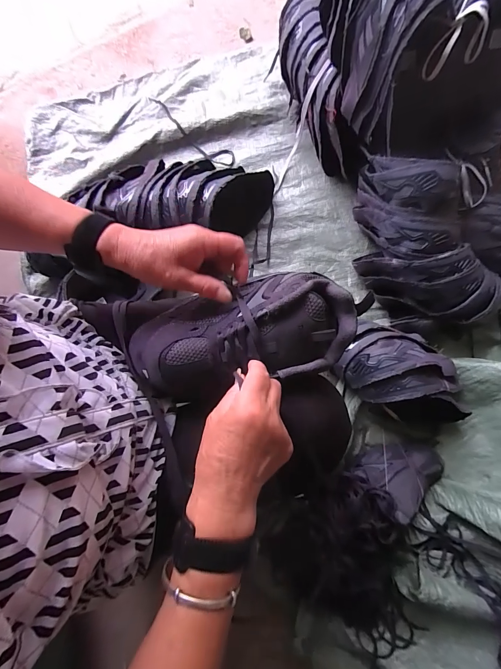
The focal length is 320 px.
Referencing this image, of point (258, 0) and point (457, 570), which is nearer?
point (457, 570)

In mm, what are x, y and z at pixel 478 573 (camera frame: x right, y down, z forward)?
(475, 497, 673)

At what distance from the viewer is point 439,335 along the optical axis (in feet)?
2.410

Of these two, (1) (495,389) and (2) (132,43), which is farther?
(2) (132,43)

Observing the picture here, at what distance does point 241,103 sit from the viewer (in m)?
0.864

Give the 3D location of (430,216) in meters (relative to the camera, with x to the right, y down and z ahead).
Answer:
(0.346, -0.226, 0.621)

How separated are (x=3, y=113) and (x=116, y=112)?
12.42 inches

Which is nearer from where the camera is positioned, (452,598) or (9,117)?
(452,598)

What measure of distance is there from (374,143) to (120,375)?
65.5cm

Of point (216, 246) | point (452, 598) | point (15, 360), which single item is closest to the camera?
point (15, 360)

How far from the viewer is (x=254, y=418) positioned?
0.257 meters

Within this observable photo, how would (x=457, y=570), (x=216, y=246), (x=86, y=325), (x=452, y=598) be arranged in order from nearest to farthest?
(x=216, y=246)
(x=86, y=325)
(x=452, y=598)
(x=457, y=570)

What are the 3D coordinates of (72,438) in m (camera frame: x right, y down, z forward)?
(-0.126, 0.074, 0.229)

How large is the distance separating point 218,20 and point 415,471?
1.300m

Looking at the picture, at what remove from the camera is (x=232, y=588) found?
247 mm

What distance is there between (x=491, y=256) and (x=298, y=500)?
656mm

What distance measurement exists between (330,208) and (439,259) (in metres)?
0.307

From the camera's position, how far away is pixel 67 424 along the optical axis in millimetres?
230

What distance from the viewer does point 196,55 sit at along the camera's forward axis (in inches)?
35.97

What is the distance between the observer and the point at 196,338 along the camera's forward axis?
1.131 ft

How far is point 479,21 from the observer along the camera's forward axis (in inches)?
21.41

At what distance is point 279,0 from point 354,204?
27.72 inches

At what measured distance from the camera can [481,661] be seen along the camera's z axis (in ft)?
2.066
